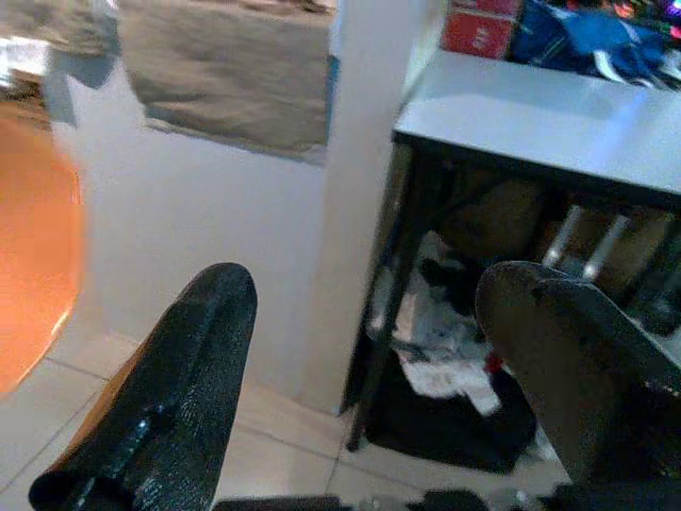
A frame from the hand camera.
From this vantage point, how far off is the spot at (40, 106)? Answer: 0.79 meters
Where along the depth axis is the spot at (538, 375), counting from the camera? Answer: 0.08 meters
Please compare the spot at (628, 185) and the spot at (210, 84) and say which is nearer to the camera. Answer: the spot at (628, 185)
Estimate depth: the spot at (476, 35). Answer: 0.99 meters
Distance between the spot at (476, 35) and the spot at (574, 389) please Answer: 1.09 meters
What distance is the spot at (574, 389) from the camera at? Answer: 0.07 meters
